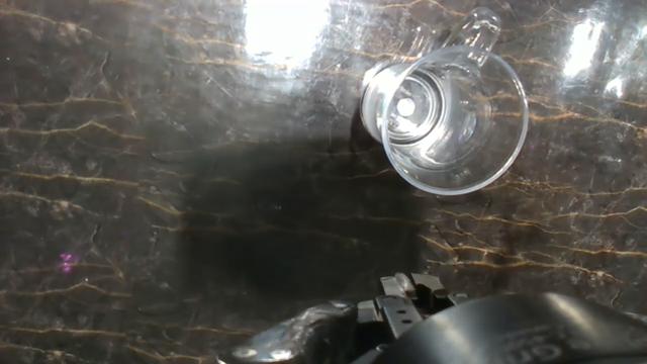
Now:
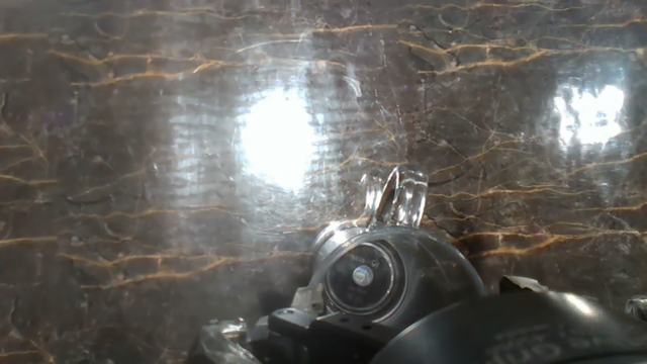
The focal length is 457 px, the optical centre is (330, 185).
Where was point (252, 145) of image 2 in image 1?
out of view
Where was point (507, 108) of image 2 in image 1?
out of view
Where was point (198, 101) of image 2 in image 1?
out of view
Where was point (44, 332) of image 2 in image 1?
[131, 87]
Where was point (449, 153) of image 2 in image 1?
[509, 17]
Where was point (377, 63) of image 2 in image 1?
out of view
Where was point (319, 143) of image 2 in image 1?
out of view
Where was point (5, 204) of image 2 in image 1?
out of view
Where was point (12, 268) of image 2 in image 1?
[109, 23]
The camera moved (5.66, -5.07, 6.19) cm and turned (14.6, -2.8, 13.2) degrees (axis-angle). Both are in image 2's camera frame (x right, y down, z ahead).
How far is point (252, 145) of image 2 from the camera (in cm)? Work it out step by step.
Same point in image 1: out of view, so can't triangulate
Estimated depth ≈ 34.4 cm
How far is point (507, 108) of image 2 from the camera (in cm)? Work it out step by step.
Same point in image 1: out of view, so can't triangulate
Estimated depth ≈ 36.2 cm
